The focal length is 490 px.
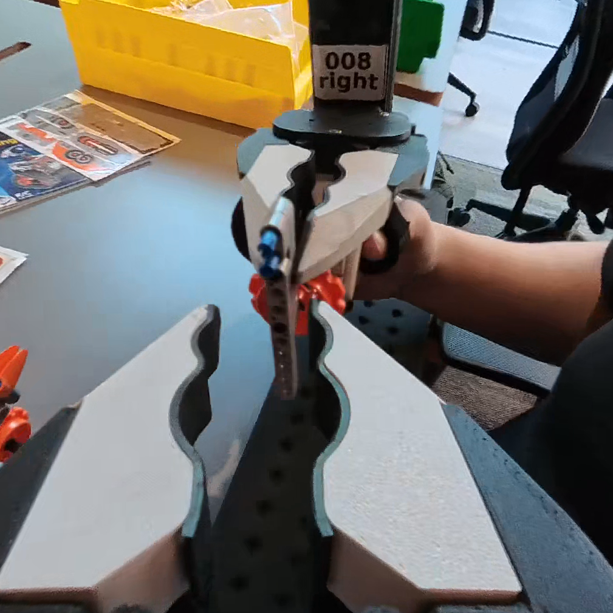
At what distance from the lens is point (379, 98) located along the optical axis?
288 millimetres

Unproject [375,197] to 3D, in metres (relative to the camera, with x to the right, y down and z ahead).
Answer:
(0.026, -0.042, 0.203)

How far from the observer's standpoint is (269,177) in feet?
0.700

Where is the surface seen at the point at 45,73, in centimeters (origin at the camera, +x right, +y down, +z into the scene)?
(-34.5, -30.2, 64.4)

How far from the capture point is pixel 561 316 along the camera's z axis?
381 millimetres

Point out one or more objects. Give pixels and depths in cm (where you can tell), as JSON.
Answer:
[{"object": "grey table", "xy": [94, 261], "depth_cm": 40.8}, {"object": "leaflet", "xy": [0, 173], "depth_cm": 46.5}, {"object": "green bin", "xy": [419, 9], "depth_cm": 80.7}, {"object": "orange connector", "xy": [321, 293]}, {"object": "yellow bin", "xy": [176, 53], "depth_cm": 57.9}, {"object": "beam", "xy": [284, 350], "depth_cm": 17.8}]

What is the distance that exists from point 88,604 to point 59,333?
329mm

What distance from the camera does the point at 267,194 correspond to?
0.651 feet

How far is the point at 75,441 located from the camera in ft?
0.267

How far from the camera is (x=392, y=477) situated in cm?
7.8

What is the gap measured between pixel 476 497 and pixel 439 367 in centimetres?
45.4

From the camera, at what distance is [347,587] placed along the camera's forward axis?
6.9 cm

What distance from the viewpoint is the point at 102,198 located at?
1.549 ft
